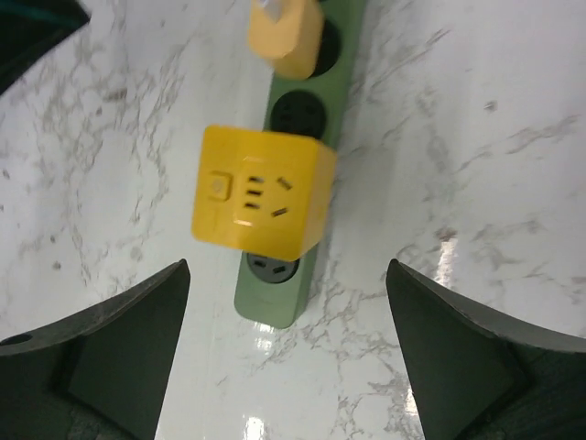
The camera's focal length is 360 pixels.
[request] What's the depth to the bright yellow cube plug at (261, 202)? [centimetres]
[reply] 17.2 cm
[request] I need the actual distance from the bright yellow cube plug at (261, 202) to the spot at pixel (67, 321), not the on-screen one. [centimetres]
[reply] 9.9 cm
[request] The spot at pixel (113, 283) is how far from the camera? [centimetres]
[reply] 31.5 cm
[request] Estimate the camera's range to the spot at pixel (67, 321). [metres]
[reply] 0.089 m
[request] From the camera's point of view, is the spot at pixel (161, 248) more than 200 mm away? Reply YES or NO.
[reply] YES
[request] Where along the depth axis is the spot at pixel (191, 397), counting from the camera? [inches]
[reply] 11.8 in
